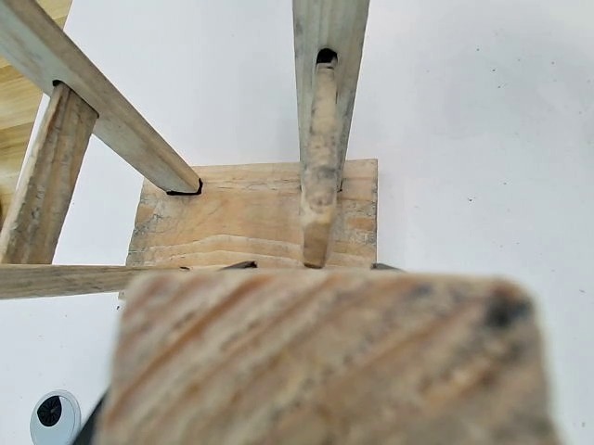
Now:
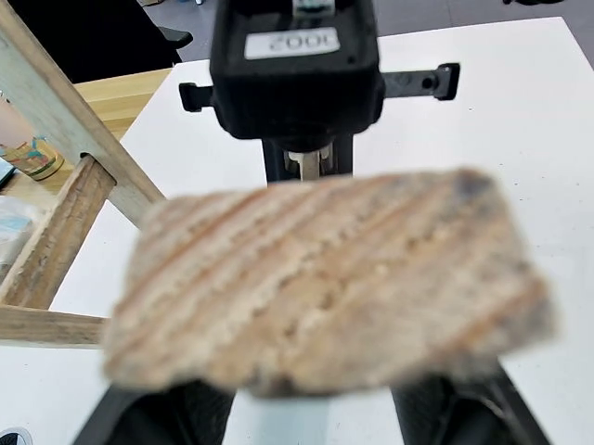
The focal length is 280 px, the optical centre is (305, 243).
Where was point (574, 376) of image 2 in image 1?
[551, 244]
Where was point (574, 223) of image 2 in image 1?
[552, 99]
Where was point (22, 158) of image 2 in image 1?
out of view
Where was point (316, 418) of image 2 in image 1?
hidden
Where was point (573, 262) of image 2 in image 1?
[551, 139]
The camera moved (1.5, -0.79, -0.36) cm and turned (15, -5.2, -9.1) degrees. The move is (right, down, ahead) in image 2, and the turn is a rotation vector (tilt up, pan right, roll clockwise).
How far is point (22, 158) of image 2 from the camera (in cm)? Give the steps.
Same point in image 1: out of view, so can't triangulate
Depth ≈ 43.7 cm
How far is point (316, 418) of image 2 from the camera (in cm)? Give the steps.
Same point in image 1: hidden, so can't triangulate
Depth ≈ 21.1 cm
